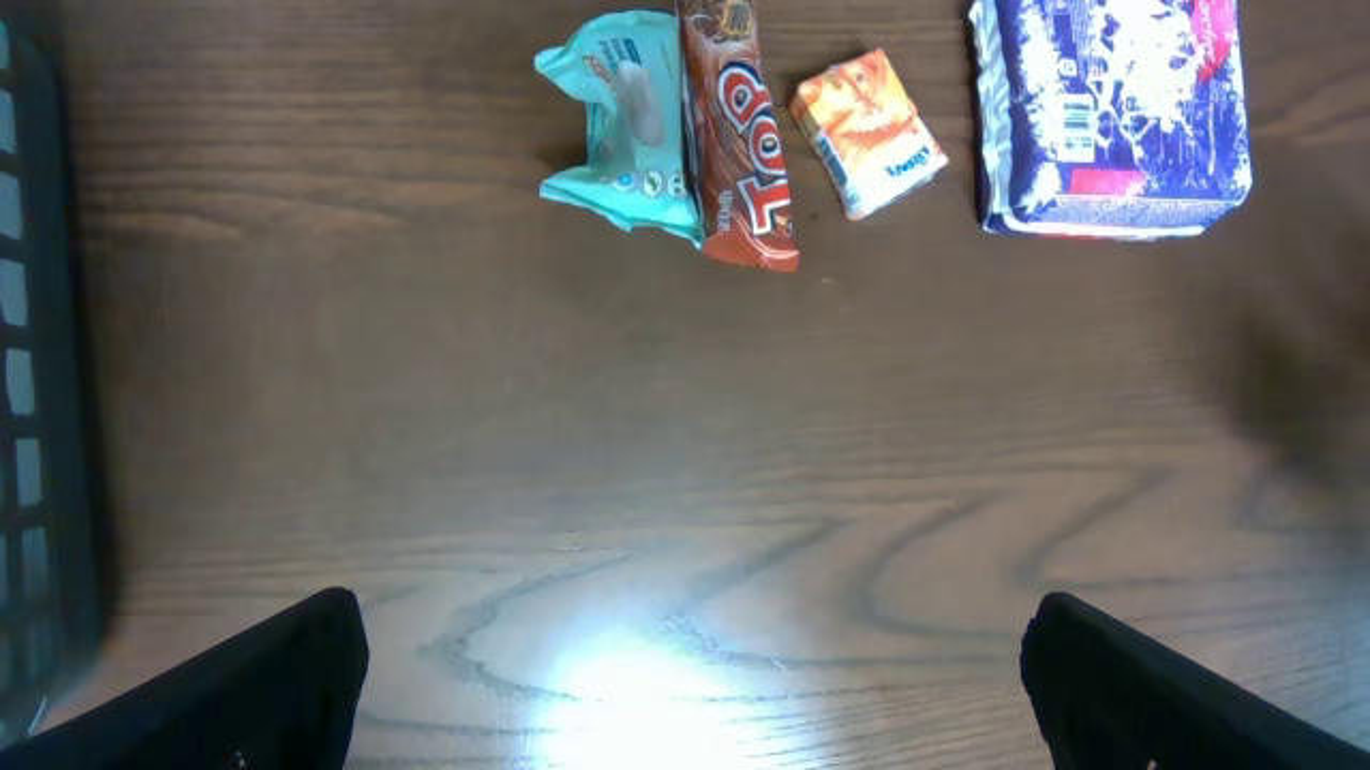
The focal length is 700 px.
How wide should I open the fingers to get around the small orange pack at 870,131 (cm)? Around 5.5 centimeters, I'd say.
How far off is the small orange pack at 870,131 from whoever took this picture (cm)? That's 34.6 centimeters.
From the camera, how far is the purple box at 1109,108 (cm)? 33.2 centimeters.
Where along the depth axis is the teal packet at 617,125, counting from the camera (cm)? About 32.8 centimeters.
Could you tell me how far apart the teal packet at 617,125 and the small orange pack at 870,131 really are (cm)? 12.6 centimeters or so.
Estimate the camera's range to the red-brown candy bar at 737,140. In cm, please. Its depth is about 33.7 centimeters.
